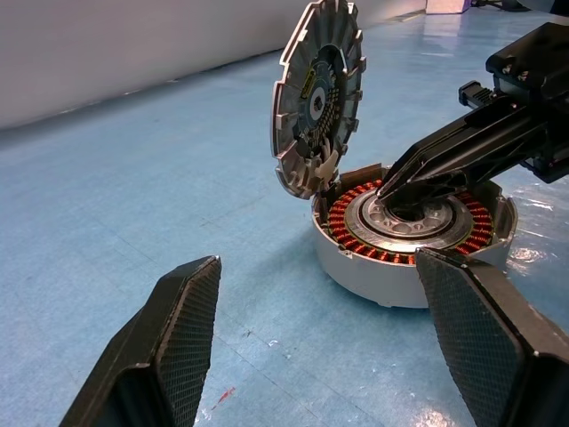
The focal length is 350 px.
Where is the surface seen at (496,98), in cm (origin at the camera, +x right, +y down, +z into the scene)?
(9.8, -5.5, 16.0)

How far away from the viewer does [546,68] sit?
13.7cm

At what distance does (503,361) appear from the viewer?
0.07 metres

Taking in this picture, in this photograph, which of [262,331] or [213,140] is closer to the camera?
[262,331]

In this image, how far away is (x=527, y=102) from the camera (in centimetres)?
14.3

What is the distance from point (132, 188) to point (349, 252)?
0.725 ft

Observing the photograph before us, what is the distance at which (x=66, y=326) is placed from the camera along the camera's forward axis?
18.0 centimetres

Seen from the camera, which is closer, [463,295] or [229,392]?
[463,295]

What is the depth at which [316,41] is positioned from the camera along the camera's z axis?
0.460 ft

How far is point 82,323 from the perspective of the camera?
18.1 cm

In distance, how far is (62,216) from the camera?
27.4 centimetres

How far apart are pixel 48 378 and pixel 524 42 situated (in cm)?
25.9

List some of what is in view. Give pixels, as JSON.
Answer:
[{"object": "motor housing", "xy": [411, 258]}]

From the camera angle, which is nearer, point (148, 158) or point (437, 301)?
point (437, 301)

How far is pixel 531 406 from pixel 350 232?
112 mm

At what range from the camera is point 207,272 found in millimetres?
92

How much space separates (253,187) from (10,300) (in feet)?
0.56

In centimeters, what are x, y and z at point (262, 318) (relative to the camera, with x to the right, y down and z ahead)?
(-1.1, 4.9, 16.9)
